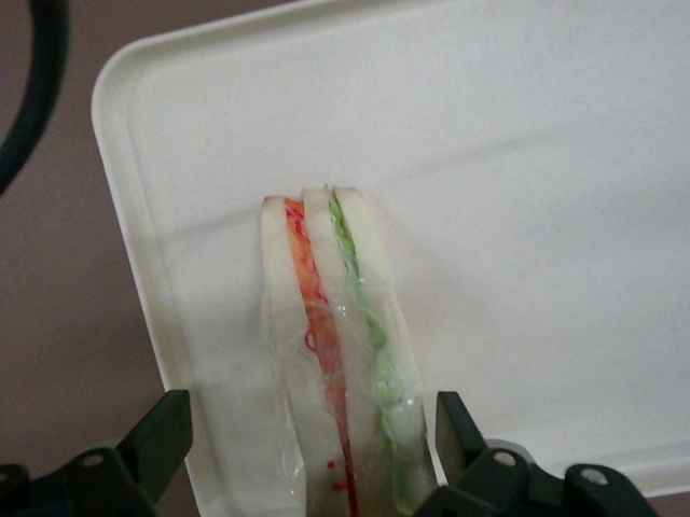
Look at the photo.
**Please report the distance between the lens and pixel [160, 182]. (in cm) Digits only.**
20.7

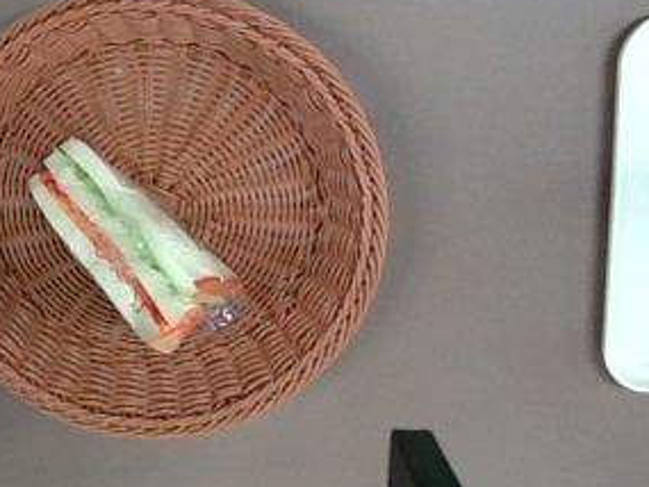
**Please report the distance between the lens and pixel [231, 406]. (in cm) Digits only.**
58.6

